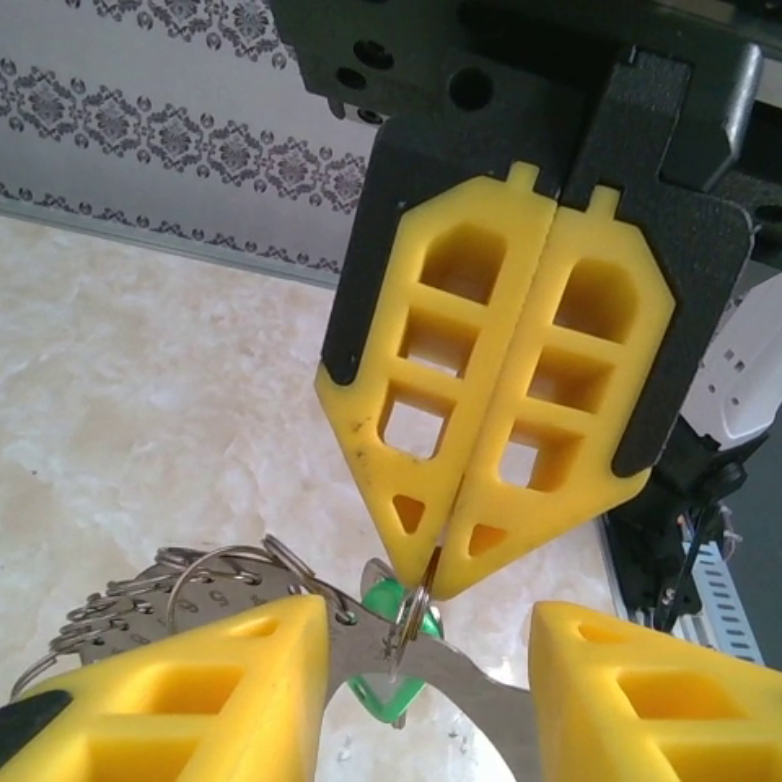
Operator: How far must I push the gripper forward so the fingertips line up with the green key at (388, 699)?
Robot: 0.6 inches
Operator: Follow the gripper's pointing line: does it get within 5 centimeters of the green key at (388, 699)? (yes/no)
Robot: yes
